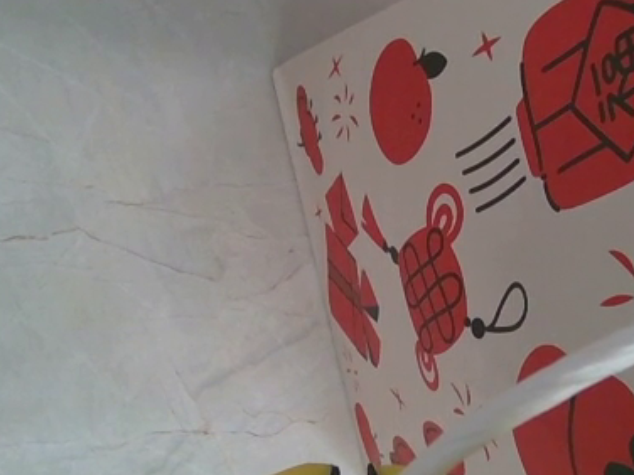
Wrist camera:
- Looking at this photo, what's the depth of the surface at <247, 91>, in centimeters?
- Its depth is about 30cm.
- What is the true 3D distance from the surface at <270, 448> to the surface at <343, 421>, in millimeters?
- About 37mm apart.
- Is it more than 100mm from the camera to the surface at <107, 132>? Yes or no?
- Yes
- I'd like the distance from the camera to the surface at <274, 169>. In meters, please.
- I'd say 0.30m.
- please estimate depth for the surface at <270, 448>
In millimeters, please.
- That's 304mm.
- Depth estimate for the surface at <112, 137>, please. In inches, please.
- Roughly 11in from the viewpoint.
